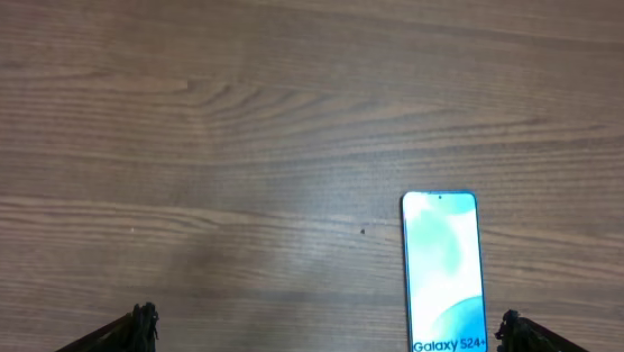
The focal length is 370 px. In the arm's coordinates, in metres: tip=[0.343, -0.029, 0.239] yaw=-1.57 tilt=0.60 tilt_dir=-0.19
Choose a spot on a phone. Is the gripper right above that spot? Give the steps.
Phone: at (441, 240)
Where the gripper would land: (295, 274)
Error right in the picture ≈ 0.139 m
Error up in the picture ≈ 0.033 m
Picture right, in the arm's axes = (cos(yaw), sin(yaw)) = (cos(-1.57), sin(-1.57)) = (0.001, -1.000)
Picture up, in the arm's axes = (-sin(yaw), cos(yaw)) = (1.000, 0.001)
Move = error right × picture right + error up × picture up = 0.139 × (0.001, -1.000) + 0.033 × (1.000, 0.001) = (0.033, -0.139) m
Target = tip + move = (0.343, -0.029) + (0.033, -0.139) = (0.376, -0.168) m
Length of the move = √(0.033² + (-0.139)²) = 0.143 m
Lined up (within 0.02 m)? 0.143 ≥ 0.02, so no
